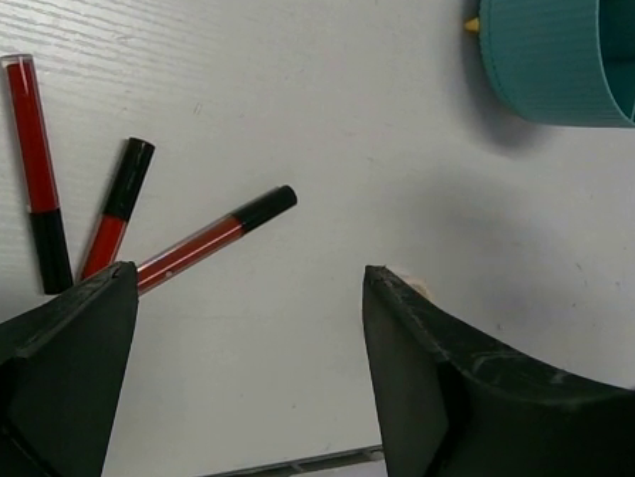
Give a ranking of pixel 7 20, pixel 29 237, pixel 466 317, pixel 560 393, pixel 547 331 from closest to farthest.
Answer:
pixel 560 393
pixel 7 20
pixel 29 237
pixel 466 317
pixel 547 331

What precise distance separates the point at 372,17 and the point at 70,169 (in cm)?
20.3

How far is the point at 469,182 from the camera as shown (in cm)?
42.2

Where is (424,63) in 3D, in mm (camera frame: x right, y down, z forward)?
(70, -117, 373)

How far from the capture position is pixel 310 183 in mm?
331

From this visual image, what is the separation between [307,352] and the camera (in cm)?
35.1

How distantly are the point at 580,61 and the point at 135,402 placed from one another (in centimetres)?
31.4

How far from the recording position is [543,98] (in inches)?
14.61

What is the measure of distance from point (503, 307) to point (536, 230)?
0.235 ft

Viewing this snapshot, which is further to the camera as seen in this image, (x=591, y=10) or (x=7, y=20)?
(x=591, y=10)

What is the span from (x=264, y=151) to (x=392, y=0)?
132 mm

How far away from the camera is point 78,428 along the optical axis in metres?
0.10

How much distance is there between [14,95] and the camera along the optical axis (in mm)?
218

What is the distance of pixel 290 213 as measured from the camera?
1.066 feet

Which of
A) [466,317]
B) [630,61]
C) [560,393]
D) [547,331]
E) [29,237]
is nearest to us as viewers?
[560,393]

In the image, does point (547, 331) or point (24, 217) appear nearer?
point (24, 217)

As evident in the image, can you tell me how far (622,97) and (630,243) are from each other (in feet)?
0.93

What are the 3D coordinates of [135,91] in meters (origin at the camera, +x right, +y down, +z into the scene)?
(-0.087, -0.070, 0.256)

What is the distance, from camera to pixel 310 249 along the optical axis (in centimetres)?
33.9

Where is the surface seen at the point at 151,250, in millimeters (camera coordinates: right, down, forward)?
(-84, 6, 275)

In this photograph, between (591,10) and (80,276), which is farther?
(591,10)

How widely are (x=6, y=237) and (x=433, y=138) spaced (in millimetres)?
277

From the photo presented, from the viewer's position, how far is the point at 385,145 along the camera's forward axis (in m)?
0.36
